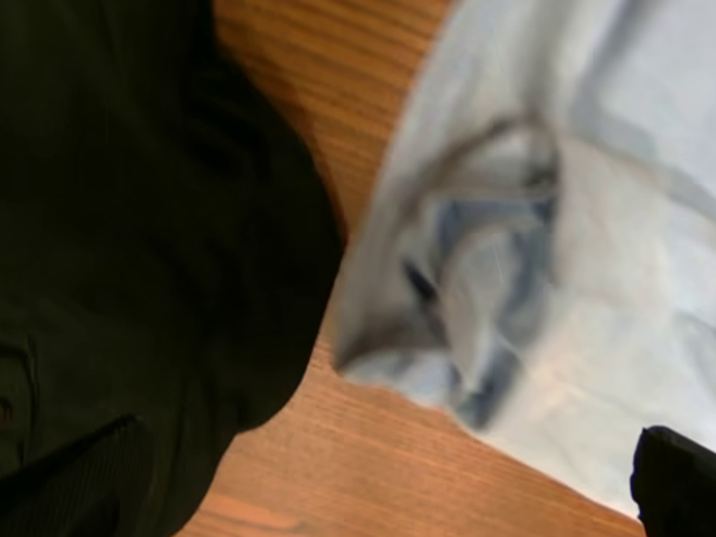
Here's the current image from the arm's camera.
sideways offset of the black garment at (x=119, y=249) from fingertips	left: 11.2 cm
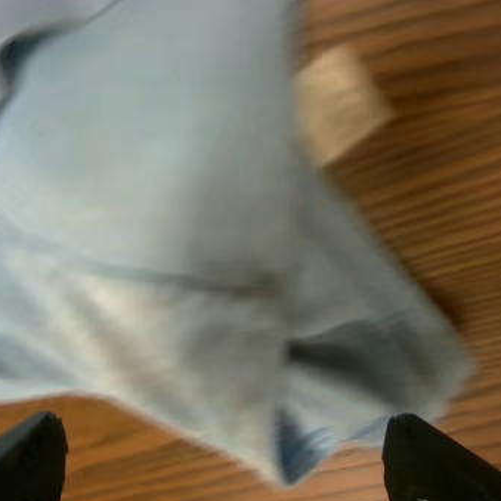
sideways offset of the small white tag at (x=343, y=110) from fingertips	right: 3.5 cm
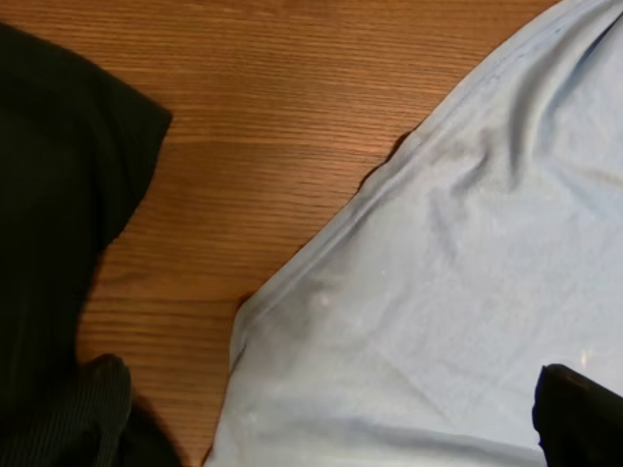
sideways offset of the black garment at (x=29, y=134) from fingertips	left: 18.3 cm
